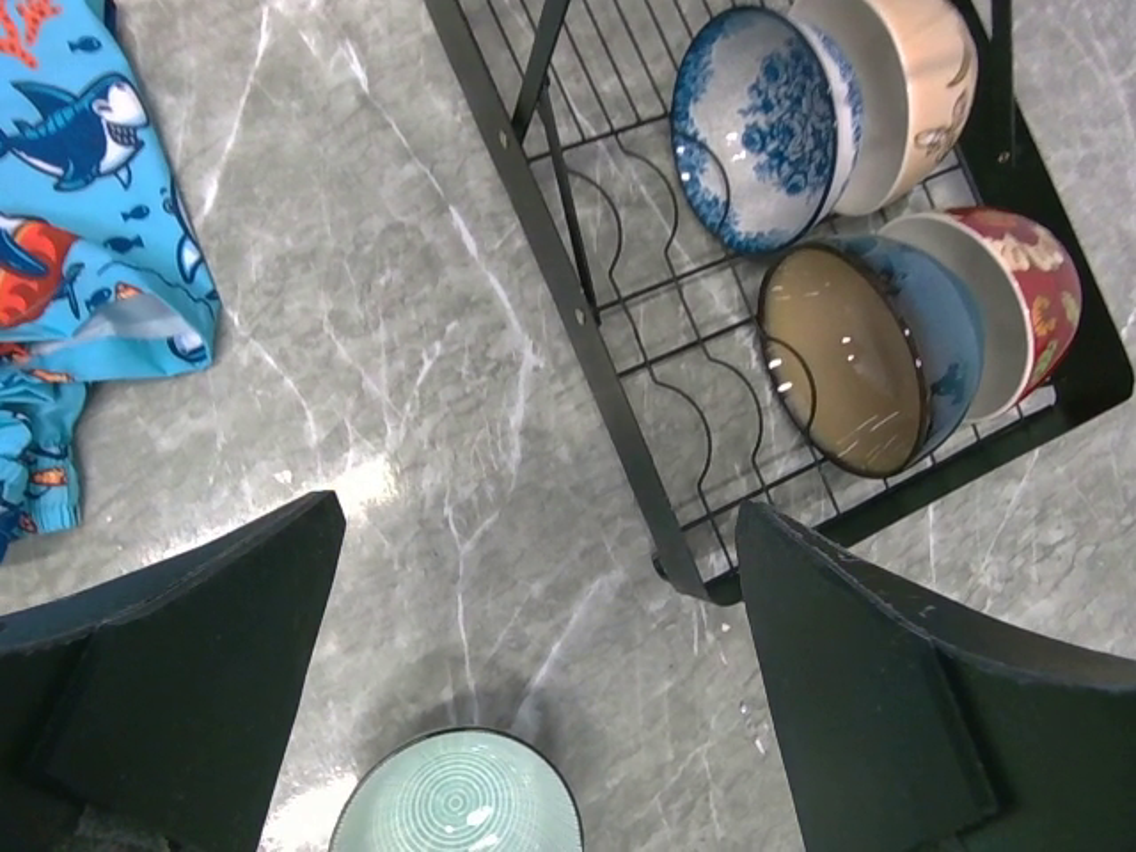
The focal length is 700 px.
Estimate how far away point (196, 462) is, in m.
0.353
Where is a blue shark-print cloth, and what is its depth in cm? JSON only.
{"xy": [109, 293], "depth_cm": 31.1}
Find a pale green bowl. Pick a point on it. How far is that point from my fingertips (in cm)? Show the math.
Where the fingertips would meet: at (537, 513), depth ≈ 14.9 cm
Pale green bowl: at (467, 788), depth ≈ 34.4 cm
Ahead = object depth - fingertip depth = 34.4 - 14.9 = 19.5 cm
Right of the fingertips ≈ -4.3 cm
Down from the fingertips ≈ 16.1 cm
Total distance = sqrt(ahead^2 + right^2 + down^2) = sqrt(19.5^2 + (-4.3)^2 + 16.1^2) = 25.7 cm
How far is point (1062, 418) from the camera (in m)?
0.398
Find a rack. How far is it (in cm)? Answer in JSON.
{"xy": [565, 78], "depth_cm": 40.9}
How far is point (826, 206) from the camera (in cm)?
33.0
